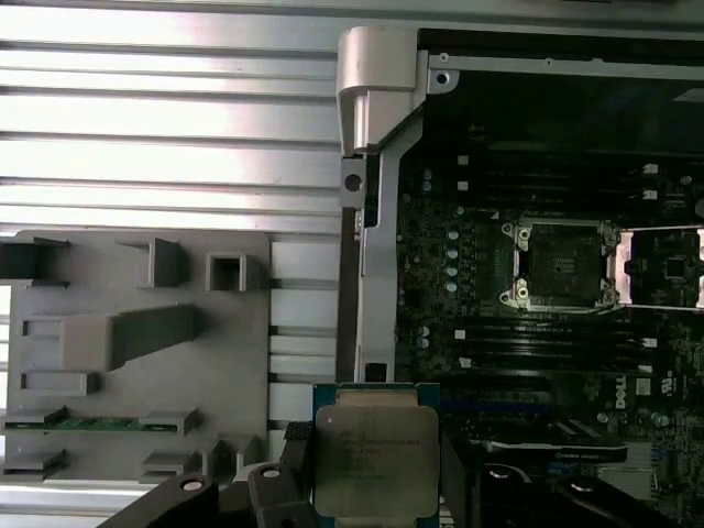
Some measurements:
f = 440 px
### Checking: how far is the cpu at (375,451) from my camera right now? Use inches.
5.9 inches

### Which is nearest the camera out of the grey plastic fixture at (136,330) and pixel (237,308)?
The grey plastic fixture at (136,330)

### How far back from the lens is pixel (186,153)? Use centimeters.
37.6 centimeters

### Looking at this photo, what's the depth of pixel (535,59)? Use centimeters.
20.5 centimeters

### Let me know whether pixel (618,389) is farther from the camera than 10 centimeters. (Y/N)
Y

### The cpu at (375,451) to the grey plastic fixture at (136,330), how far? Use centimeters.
17.6 centimeters

